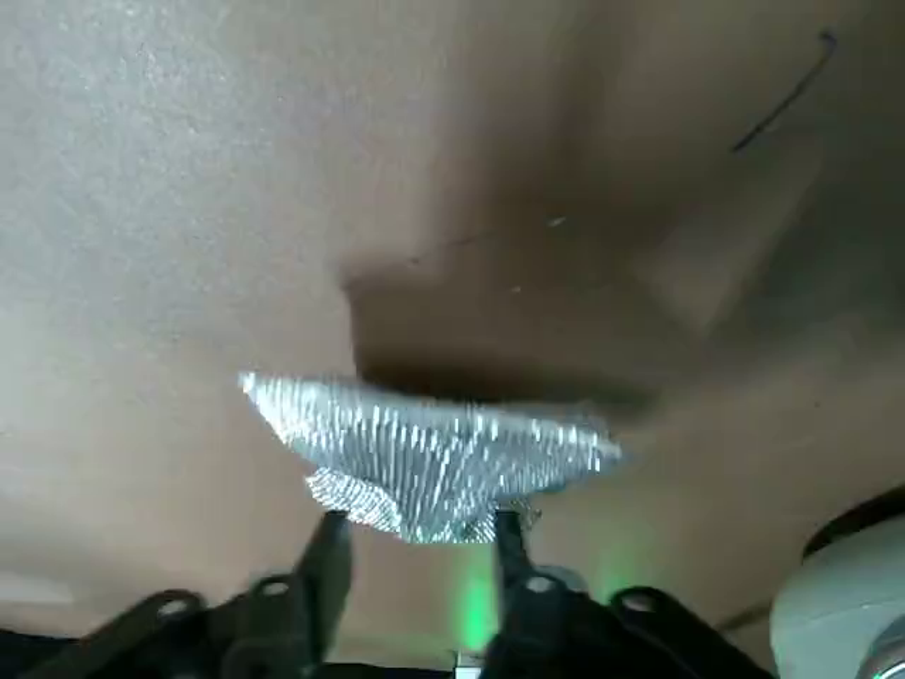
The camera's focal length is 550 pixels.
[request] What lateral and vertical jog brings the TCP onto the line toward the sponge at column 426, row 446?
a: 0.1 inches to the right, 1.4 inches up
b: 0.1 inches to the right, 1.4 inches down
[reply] a
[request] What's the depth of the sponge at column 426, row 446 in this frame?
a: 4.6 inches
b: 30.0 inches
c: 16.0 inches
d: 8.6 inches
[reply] a
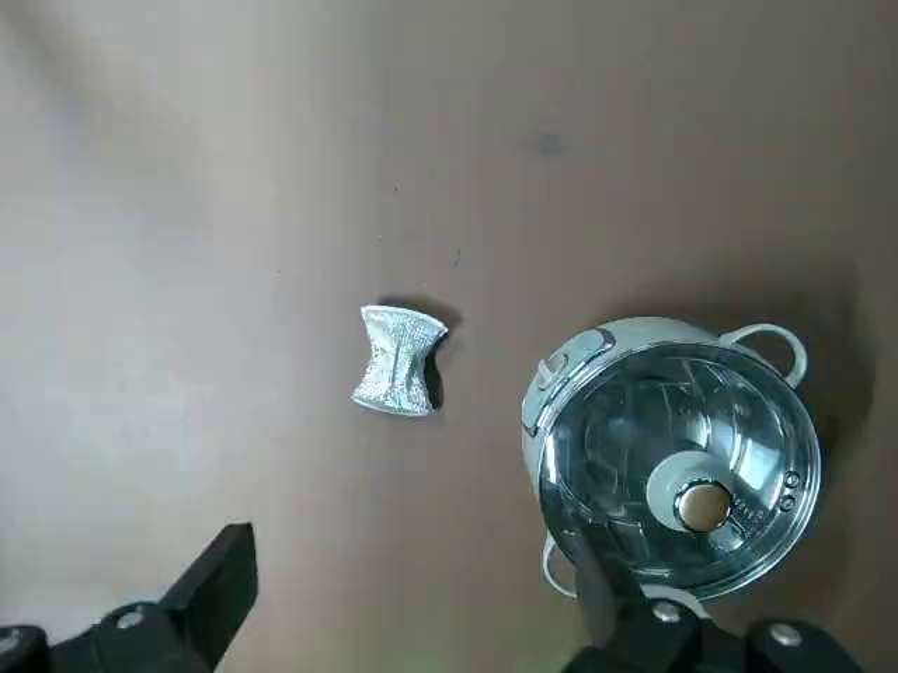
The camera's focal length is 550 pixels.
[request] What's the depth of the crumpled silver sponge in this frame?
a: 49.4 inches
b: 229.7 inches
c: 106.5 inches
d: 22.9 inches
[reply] d
